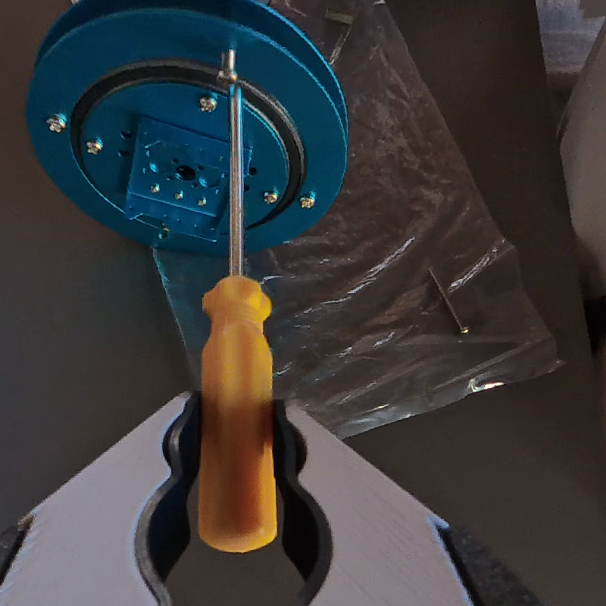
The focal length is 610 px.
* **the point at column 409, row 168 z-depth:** 35.8 cm.
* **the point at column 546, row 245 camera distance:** 34.9 cm.
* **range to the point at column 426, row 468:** 27.2 cm.
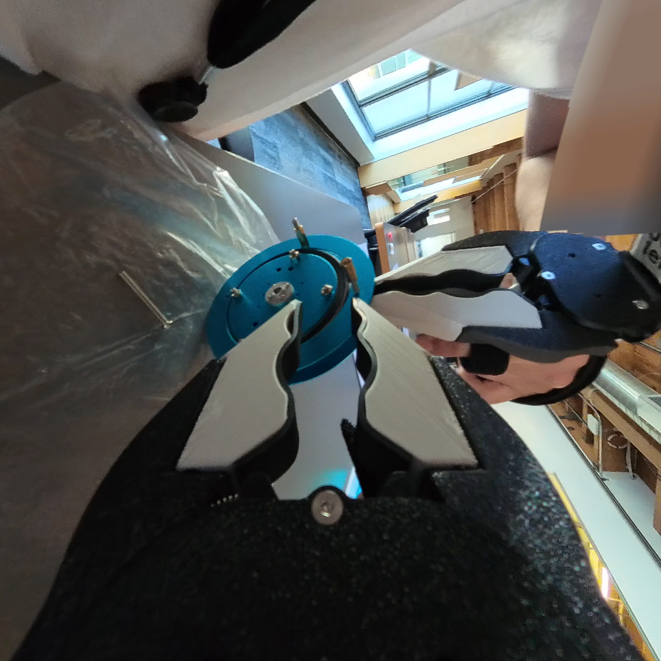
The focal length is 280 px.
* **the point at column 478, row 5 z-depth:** 17.4 cm.
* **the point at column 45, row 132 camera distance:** 12.6 cm.
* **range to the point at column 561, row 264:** 16.1 cm.
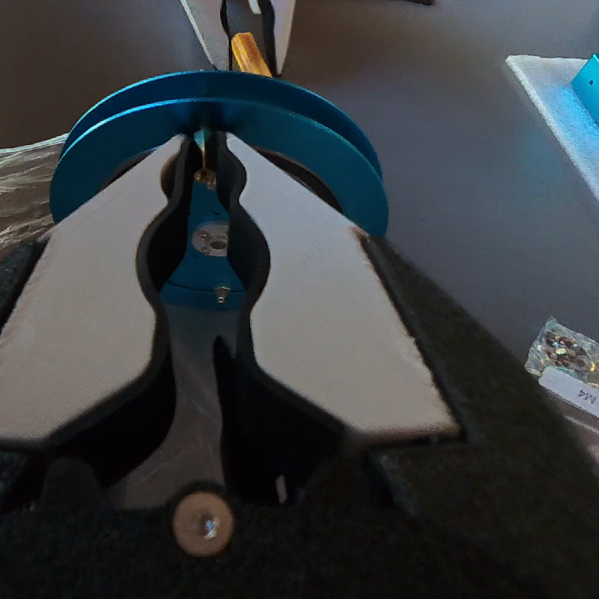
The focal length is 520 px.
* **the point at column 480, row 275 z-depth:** 28.5 cm.
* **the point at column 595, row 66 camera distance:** 35.8 cm.
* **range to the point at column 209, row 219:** 17.6 cm.
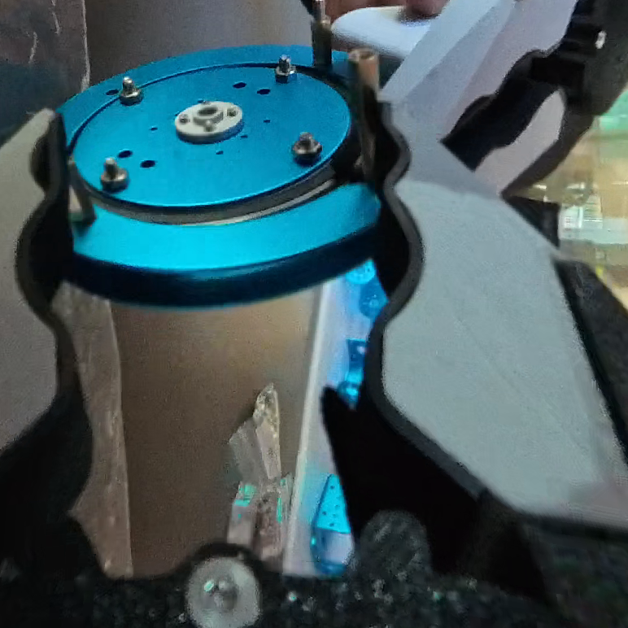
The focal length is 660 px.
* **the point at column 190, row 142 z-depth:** 15.6 cm.
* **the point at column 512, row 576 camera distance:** 7.1 cm.
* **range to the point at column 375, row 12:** 19.8 cm.
